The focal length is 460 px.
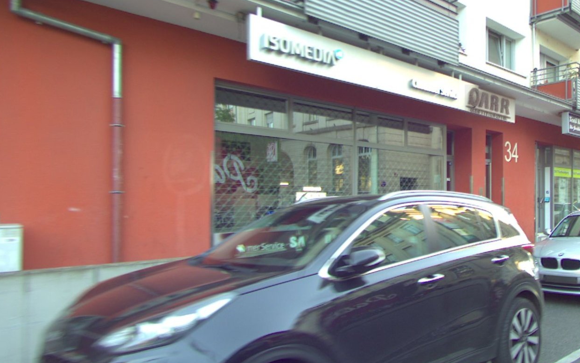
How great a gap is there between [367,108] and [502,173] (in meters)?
5.67

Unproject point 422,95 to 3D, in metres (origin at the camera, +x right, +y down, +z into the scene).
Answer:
(2.54, -1.59, 8.65)

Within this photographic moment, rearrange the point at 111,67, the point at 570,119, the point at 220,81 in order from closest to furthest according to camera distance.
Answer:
1. the point at 111,67
2. the point at 220,81
3. the point at 570,119

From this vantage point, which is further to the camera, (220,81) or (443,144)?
(443,144)

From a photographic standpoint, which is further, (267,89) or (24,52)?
(267,89)

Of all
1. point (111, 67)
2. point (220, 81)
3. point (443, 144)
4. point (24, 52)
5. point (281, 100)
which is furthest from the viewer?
point (443, 144)

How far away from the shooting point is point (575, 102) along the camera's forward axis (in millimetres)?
12656

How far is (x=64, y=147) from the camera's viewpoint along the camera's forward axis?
6.26 metres

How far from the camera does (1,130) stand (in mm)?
5913

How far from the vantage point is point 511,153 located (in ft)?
42.6

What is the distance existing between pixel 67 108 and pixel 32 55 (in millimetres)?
685

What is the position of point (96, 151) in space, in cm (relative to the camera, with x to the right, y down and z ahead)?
(-253, -38, 649)

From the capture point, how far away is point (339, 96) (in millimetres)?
9007

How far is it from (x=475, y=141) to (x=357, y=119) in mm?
4302

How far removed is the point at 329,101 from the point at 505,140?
665cm

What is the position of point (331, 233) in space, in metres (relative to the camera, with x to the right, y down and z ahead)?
(0.28, 0.34, 3.10)

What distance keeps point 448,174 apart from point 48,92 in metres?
9.68

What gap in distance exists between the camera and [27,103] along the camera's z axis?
6.05m

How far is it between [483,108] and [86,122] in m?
7.88

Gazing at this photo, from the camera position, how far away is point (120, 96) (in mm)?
6515

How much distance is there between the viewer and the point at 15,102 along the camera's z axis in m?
5.98

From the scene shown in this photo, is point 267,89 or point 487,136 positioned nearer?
point 267,89

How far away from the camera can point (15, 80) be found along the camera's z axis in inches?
236
